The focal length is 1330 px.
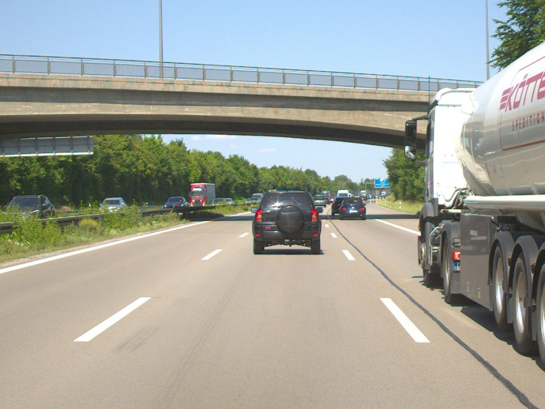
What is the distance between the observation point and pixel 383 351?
13084mm

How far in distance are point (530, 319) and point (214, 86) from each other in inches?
2609

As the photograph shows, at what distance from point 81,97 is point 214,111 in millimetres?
9033

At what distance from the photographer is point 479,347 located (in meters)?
13.5

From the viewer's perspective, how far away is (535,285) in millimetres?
12332

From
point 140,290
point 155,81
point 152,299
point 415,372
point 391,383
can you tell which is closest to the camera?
point 391,383

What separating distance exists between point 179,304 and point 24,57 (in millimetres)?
53904

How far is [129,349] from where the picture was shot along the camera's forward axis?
518 inches

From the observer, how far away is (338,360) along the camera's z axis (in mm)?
12423

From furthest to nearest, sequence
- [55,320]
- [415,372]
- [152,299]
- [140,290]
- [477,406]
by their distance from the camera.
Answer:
[140,290], [152,299], [55,320], [415,372], [477,406]

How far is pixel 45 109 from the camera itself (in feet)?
235

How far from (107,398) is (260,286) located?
487 inches

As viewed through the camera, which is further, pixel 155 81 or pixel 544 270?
pixel 155 81

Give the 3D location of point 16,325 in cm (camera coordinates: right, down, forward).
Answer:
(-299, 141, 1557)

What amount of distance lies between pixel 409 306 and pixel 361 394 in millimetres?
8216

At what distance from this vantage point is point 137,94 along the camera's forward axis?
7523 cm

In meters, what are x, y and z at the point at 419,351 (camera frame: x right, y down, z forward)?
(1.47, 1.46, 13.22)

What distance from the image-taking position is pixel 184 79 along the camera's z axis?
76.8 meters

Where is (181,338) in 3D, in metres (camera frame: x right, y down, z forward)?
(-0.98, 1.42, 14.27)

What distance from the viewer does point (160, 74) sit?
76164mm

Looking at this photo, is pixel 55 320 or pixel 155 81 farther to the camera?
pixel 155 81

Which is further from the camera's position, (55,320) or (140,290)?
(140,290)

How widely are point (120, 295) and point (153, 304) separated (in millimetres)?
1834
